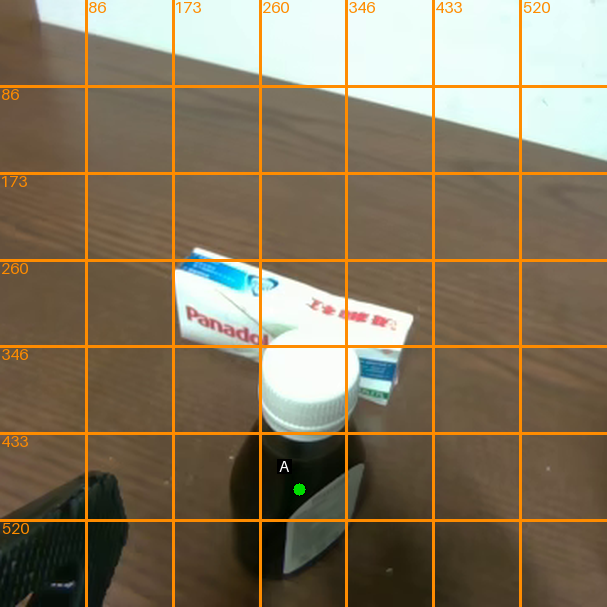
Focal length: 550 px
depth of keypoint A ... 18 cm
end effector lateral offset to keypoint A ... 2 cm left
